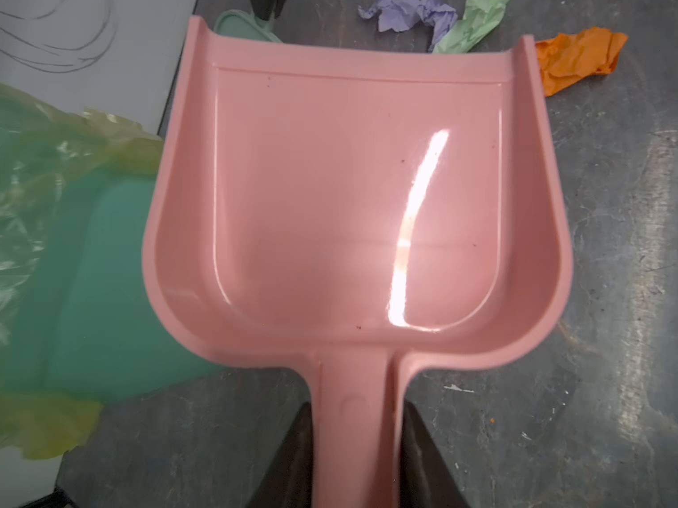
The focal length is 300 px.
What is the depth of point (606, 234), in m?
0.248
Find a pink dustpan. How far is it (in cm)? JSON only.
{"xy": [357, 251], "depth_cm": 12.5}
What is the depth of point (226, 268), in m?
0.125
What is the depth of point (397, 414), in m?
0.076
